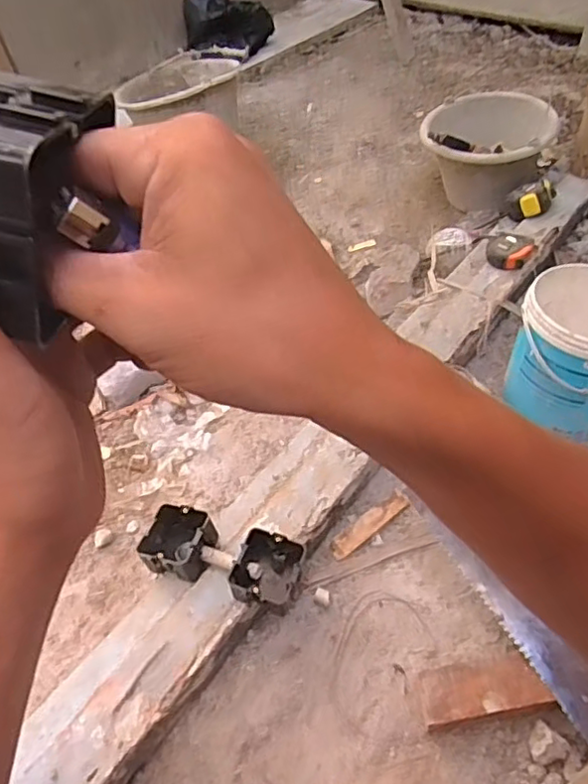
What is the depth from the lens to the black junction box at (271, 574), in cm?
68.3
